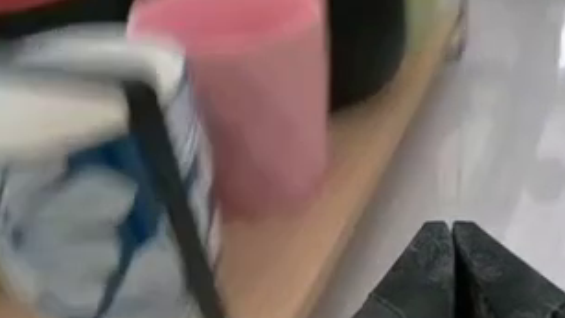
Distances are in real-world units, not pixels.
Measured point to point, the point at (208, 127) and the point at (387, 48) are 14.1 centimetres apart.
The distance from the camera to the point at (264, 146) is 28.8 centimetres.
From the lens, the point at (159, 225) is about 21.1 centimetres away.
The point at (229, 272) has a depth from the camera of 27.8 centimetres.
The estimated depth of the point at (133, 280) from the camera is 21.8 centimetres.
